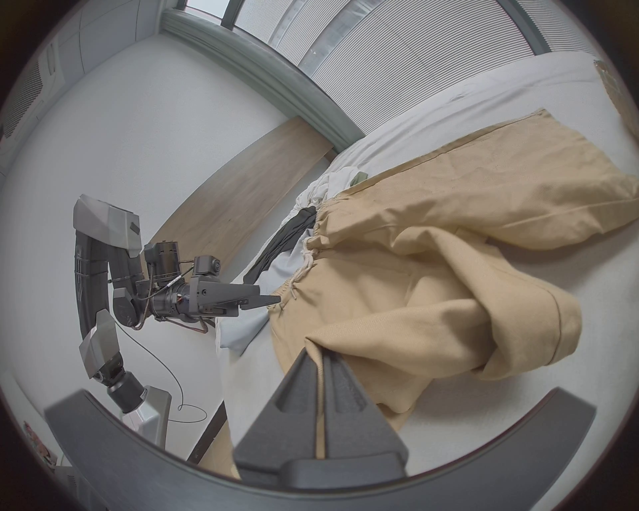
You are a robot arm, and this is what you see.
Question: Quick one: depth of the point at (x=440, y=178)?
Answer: Looks like 19.9 cm.

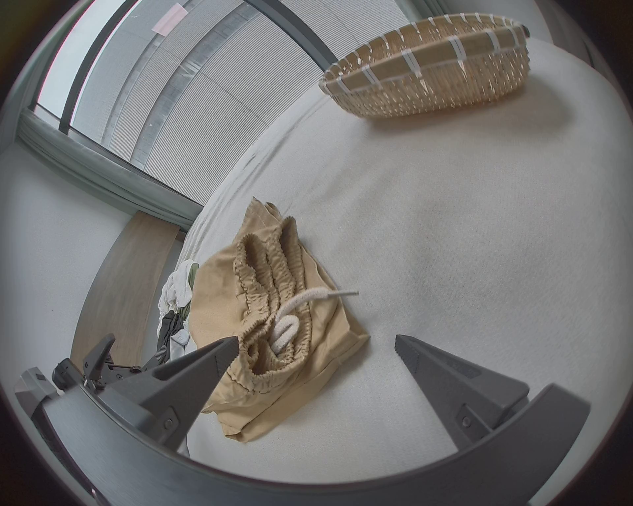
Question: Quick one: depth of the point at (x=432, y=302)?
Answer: Looks like 7.9 cm.

